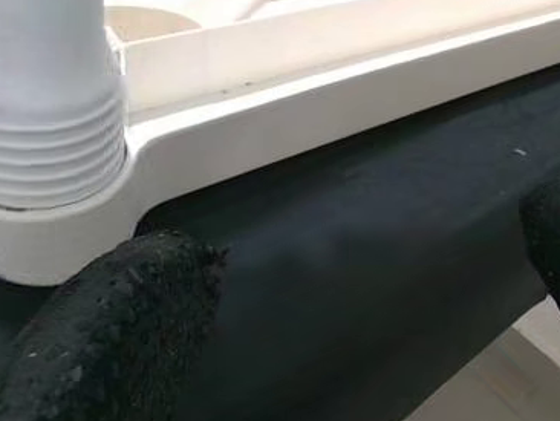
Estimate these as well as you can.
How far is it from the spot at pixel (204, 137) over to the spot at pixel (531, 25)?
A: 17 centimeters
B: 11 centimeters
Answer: A
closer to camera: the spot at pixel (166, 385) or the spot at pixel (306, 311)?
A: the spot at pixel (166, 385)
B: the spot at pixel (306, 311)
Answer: A
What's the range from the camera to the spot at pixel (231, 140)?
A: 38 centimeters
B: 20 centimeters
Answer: B
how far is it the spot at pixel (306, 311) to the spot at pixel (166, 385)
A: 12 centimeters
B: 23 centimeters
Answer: A
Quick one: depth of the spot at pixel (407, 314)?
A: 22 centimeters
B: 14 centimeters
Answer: A
